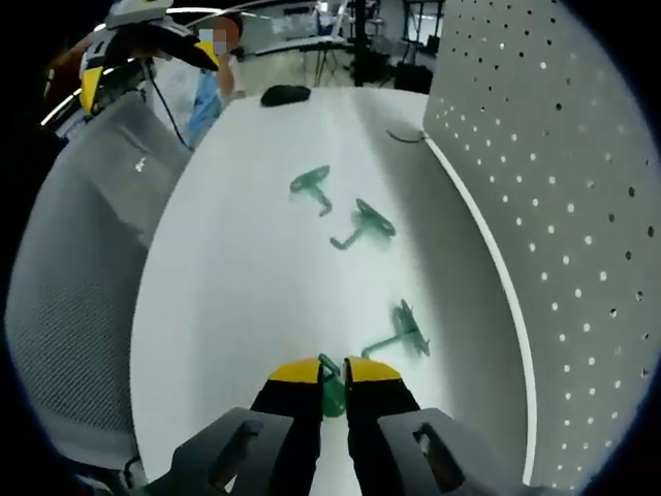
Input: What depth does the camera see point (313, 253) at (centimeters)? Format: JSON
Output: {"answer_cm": 17.7}
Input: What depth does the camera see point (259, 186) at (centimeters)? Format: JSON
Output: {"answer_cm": 21.7}
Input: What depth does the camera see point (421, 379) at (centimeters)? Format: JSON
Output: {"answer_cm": 12.7}
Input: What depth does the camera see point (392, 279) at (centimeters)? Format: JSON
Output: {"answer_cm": 16.5}
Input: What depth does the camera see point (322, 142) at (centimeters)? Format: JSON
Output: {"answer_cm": 26.0}
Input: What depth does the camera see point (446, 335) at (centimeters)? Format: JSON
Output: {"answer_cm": 14.2}
